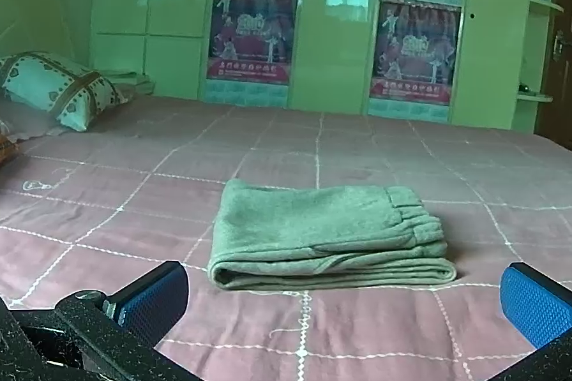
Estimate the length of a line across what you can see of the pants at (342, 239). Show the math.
True span ≈ 30.0 cm
Edges: (212, 234), (447, 244)
Span in the image = √((447 − 212)² + (244 − 234)²) = 235 px
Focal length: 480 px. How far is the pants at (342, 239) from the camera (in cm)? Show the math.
Depth = focal length × true span / span in the image = 480 × 30.0 / 235 = 61.3 cm
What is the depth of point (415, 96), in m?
2.292
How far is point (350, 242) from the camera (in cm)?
56.0
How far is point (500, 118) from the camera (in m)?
2.360
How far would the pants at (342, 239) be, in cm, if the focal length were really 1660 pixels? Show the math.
Depth = focal length × true span / span in the image = 1660 × 30.0 / 235 = 211.9 cm
